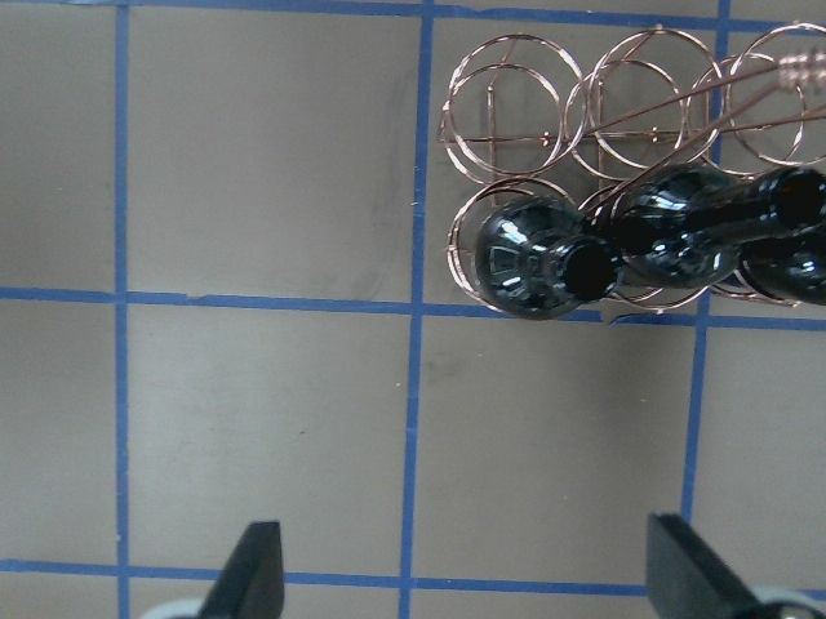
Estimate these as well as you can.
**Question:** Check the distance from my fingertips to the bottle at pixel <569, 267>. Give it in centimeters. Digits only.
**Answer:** 11.9

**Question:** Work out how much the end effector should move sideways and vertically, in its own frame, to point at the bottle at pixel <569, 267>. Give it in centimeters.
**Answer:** 4.9 right; 6.8 up

